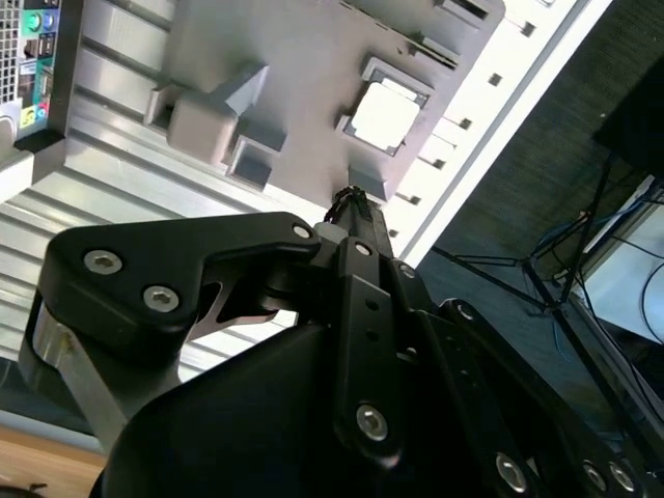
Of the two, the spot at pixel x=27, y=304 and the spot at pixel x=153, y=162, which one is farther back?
The spot at pixel x=27, y=304
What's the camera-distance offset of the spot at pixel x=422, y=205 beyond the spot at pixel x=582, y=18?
About 8.6 cm
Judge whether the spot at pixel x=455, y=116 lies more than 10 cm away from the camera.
Yep
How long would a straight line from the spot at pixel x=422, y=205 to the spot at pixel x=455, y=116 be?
About 8.5 cm
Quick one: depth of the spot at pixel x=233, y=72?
About 32.1 cm
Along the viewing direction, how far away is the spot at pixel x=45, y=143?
About 32.3 cm
